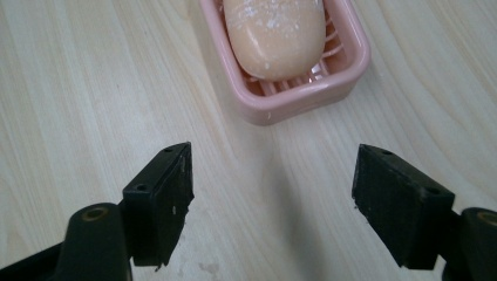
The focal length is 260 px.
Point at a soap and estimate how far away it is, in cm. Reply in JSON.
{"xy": [276, 35], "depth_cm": 14.0}
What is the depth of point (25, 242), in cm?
17.1
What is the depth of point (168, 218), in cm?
7.4
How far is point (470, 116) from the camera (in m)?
0.17
